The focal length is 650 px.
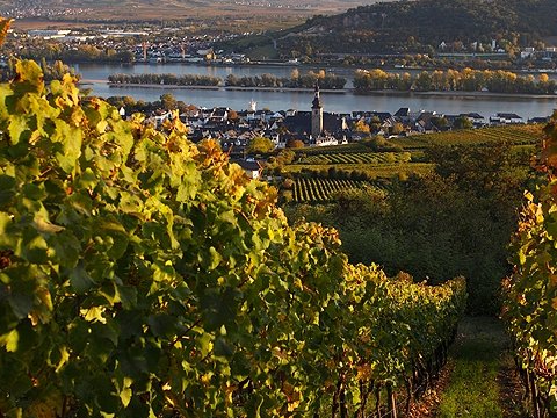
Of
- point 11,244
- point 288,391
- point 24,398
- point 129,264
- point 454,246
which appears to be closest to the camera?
point 11,244

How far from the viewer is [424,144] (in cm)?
7361

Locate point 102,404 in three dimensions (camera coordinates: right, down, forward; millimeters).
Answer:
(-672, 748, 2538)

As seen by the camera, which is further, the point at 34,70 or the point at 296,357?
the point at 296,357

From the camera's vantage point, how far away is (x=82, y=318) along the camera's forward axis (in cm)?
257

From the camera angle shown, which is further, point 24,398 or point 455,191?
point 455,191

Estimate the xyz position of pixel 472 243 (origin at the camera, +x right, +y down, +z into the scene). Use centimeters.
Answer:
(1179, 207, 3945)

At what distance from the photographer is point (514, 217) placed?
1602 inches

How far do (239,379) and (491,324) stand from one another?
28.1 m

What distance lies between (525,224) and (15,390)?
358 inches

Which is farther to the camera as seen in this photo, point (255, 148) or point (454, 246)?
point (255, 148)

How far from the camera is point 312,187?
184 ft

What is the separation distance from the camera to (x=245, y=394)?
5137 millimetres

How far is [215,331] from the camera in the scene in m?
3.48

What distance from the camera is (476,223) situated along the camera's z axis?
40.5 m

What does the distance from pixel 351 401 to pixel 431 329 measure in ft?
22.6

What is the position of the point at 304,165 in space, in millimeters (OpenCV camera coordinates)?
(2600, -4319, 64761)

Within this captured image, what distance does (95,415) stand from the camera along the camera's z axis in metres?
2.84

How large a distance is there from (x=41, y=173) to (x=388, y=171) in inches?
2351

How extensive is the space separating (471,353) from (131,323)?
20430 millimetres

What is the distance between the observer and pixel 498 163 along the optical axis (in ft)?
159

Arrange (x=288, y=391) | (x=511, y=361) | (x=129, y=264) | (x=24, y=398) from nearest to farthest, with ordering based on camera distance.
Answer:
(x=24, y=398) < (x=129, y=264) < (x=288, y=391) < (x=511, y=361)

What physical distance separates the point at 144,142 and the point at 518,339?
9.34m
